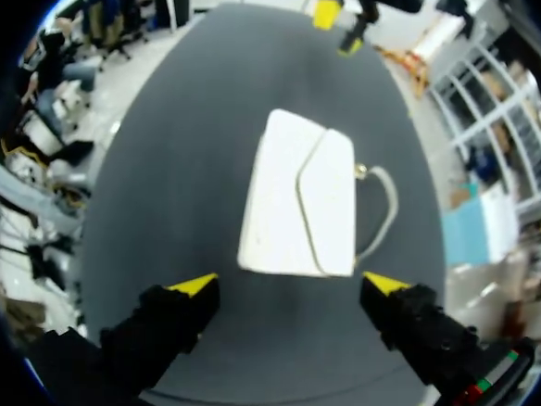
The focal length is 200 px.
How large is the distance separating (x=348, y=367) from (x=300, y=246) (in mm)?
231

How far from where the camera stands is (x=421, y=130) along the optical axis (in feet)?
5.427

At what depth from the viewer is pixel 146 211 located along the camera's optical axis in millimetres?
232

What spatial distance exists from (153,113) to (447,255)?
6.839 feet

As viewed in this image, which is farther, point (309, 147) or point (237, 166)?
point (237, 166)

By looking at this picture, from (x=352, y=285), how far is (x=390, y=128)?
1.199 ft

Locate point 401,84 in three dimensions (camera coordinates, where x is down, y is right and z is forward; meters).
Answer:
(-1.658, 1.759, 1.917)

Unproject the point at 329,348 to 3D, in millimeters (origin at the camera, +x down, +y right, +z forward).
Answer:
(210, 79, 219)

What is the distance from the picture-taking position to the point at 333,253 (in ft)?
0.674

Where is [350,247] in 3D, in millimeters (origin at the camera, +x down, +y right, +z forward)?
(52, 94, 216)

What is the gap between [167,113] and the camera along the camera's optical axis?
28.2 centimetres

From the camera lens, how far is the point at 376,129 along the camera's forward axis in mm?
366

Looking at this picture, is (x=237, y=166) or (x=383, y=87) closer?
(x=237, y=166)

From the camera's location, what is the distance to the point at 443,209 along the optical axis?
1376mm

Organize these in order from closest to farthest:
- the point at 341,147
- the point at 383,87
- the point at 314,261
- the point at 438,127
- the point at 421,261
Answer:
the point at 314,261
the point at 341,147
the point at 421,261
the point at 383,87
the point at 438,127

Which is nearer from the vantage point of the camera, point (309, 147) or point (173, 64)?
point (309, 147)

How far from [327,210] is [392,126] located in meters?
0.342

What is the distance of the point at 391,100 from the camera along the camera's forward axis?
42.8 centimetres

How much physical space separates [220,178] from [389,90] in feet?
1.815

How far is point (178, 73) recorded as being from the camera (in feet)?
1.035

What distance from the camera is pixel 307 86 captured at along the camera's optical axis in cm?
36.1

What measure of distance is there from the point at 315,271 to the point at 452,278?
2.213m

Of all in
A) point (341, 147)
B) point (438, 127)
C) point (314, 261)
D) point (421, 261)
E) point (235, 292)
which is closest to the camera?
point (314, 261)
